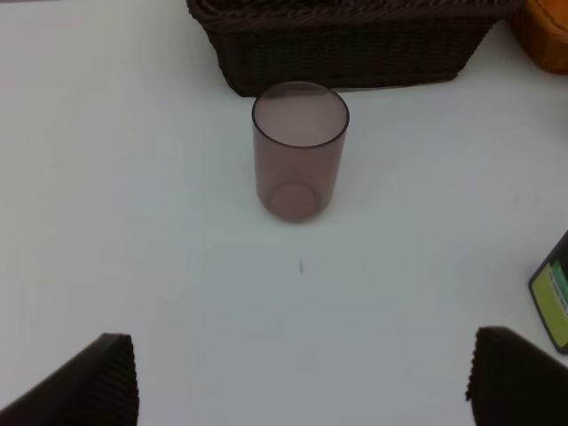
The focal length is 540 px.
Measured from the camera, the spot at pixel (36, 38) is 56.1cm away.
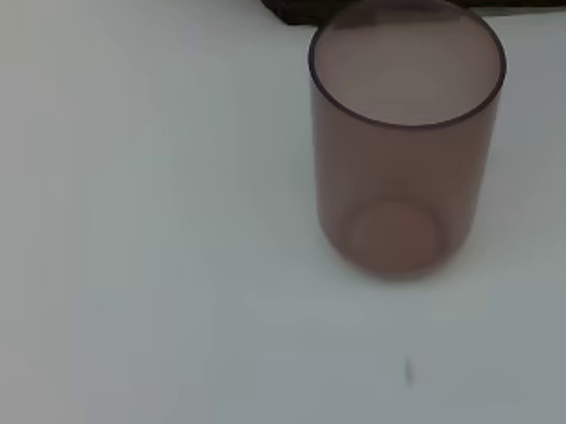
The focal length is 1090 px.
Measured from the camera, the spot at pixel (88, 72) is 51.2cm away.
